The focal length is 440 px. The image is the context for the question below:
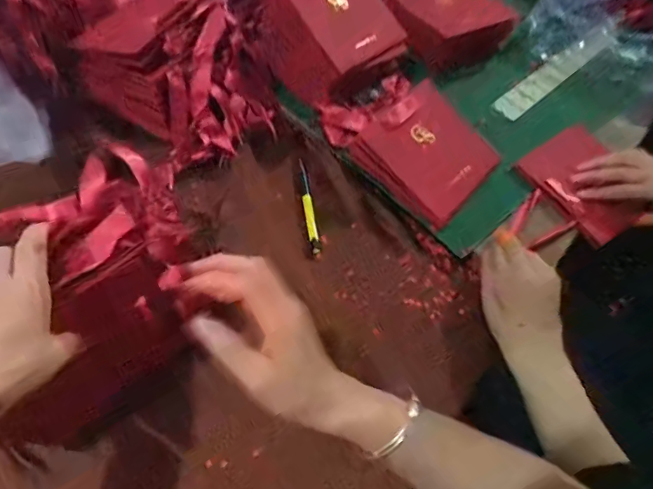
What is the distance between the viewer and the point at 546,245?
0.619 m

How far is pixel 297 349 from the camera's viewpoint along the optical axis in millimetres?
282

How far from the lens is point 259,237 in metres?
0.503

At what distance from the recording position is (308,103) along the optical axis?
0.567 meters

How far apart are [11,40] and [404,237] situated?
1.733 feet

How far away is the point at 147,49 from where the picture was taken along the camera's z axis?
0.441 metres

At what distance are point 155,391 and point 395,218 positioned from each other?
321mm

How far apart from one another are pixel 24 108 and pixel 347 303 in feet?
1.237

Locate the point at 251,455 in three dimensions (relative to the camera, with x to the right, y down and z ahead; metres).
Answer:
(-0.068, 0.189, 0.390)

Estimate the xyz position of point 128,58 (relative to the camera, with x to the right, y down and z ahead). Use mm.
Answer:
(-213, -200, 455)

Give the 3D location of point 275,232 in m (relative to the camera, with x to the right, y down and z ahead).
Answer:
(-0.059, -0.014, 0.507)

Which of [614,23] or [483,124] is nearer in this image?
[483,124]

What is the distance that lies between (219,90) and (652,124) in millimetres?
731

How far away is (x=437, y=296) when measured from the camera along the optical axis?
1.637ft

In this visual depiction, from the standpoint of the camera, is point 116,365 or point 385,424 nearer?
point 385,424

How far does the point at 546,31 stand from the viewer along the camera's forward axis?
705 millimetres

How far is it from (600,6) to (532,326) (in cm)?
59.5

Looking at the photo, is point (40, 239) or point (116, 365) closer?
point (40, 239)

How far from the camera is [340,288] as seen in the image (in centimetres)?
48.5

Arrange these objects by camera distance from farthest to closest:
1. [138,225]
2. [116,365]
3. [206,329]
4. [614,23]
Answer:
[614,23]
[116,365]
[138,225]
[206,329]

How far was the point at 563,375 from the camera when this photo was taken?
17.35 inches

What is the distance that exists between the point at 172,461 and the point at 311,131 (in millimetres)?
396

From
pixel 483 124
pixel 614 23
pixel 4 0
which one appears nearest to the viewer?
pixel 4 0
